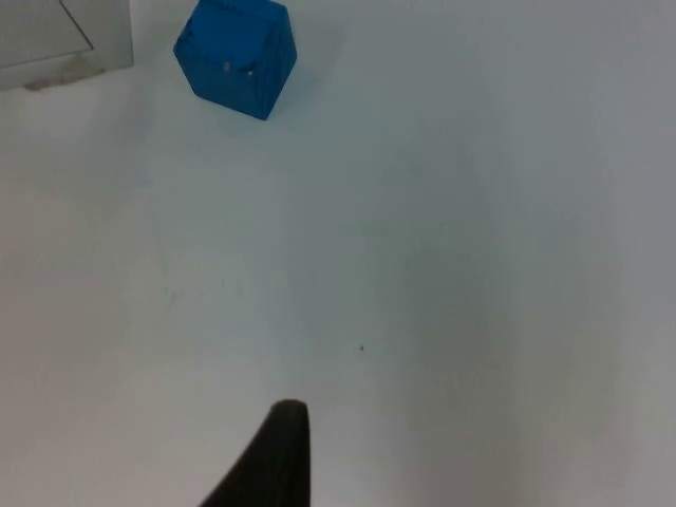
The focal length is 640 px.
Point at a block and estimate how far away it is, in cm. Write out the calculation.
Pixel: (235, 56)
Edges: (182, 29), (291, 70)
Size in pixels = sqrt((291 - 182)^2 + (70 - 29)^2) = 116 px
Real size: about 7.0 cm
Depth = focal length * real size / size in pixels = 640 * 7.0 / 116 = 38.6 cm
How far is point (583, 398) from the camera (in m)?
0.334
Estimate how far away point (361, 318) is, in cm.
35.6
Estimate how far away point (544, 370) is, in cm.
34.0
